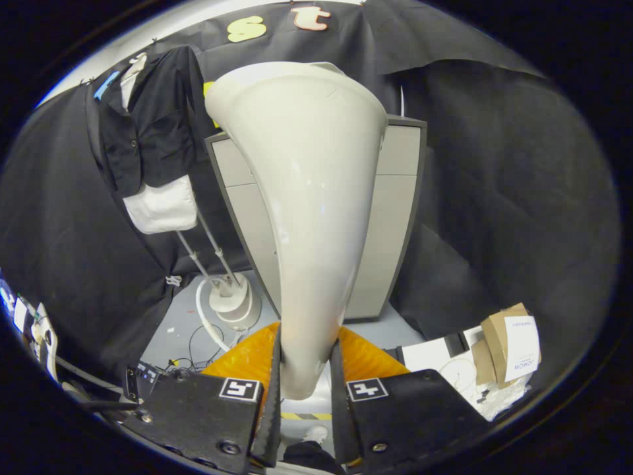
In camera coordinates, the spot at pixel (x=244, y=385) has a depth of 0.057 m.
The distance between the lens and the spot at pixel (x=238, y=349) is 0.095 m.
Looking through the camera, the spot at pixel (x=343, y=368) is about 0.081 m away.
